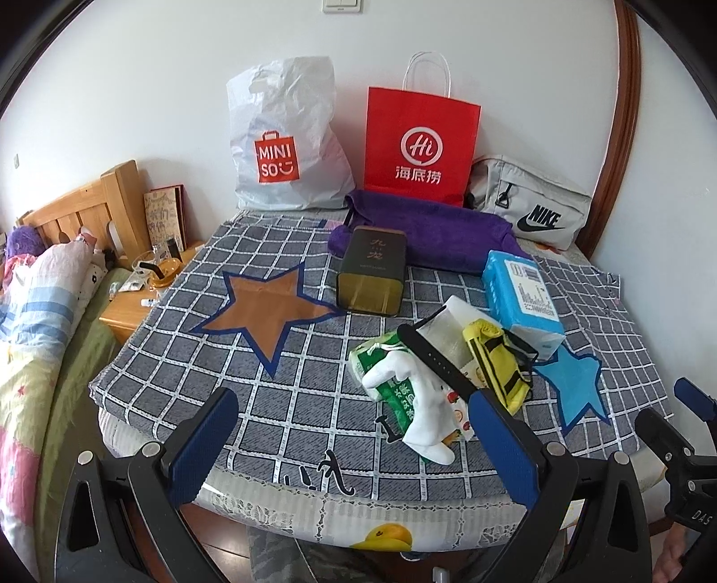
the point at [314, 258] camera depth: 42 cm
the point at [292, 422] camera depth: 24 cm
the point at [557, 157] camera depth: 52 cm
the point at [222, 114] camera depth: 52 cm
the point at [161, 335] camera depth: 29 cm
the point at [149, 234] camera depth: 71 cm
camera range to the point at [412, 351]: 24 cm
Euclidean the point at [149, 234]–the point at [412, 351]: 93 cm
